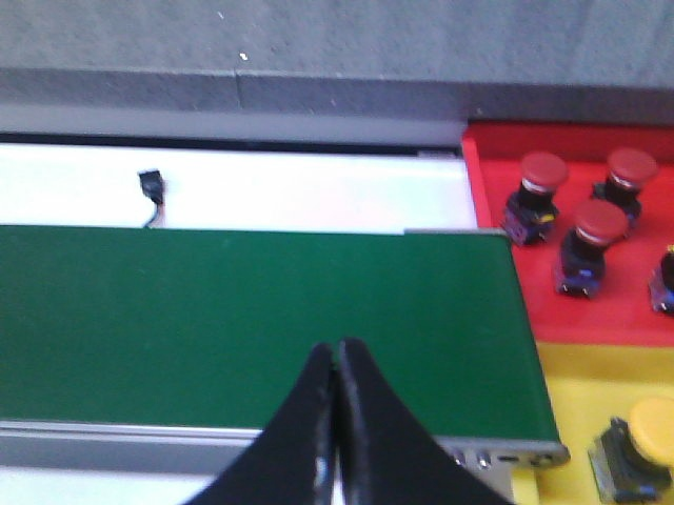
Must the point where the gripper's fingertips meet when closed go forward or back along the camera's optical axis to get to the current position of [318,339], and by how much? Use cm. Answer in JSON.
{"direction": "forward", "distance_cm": 21.3}

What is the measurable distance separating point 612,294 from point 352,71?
0.298m

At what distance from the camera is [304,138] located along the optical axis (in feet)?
1.846

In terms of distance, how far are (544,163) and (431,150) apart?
16.0 cm

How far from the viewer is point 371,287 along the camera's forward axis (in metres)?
0.355

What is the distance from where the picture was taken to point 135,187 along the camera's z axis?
0.528m

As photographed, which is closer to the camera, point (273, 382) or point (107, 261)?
point (273, 382)

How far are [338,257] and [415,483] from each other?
0.308 m

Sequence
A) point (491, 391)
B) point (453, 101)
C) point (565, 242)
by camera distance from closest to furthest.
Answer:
point (491, 391) → point (565, 242) → point (453, 101)

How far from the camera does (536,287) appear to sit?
433mm

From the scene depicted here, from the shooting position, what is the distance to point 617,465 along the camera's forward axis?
0.998 feet

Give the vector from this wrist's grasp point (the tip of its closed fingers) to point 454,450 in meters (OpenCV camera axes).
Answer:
(0.063, 0.083, 0.170)

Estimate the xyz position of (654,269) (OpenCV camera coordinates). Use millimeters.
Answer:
(260, 24, 425)

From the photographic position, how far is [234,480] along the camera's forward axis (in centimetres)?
6.6

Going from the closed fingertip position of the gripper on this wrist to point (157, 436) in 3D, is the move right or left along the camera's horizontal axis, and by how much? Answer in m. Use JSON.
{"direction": "left", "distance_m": 0.103}

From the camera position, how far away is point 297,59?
0.501 m

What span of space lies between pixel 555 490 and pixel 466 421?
0.095m

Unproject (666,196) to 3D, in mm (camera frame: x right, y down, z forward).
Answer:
(320, -43, 504)

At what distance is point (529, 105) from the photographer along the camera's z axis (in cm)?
48.7

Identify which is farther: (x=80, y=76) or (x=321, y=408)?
(x=80, y=76)

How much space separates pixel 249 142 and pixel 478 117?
0.245 meters

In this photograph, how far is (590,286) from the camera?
41.1 centimetres

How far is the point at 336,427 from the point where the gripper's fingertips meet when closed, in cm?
2.7

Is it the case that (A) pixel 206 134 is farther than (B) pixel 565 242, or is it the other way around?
(A) pixel 206 134

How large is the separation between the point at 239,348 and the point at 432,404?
0.399 feet

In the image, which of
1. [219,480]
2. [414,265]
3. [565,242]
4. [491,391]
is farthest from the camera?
[565,242]

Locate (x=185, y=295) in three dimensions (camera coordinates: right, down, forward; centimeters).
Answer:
(-10.0, 3.7, 35.2)
